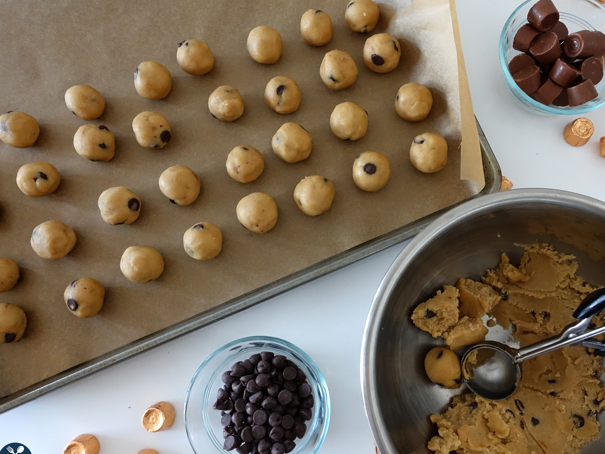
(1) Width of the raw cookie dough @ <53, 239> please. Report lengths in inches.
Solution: It's about 1.2 in across.
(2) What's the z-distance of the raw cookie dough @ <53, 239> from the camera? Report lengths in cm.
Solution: The depth is 33.7 cm.
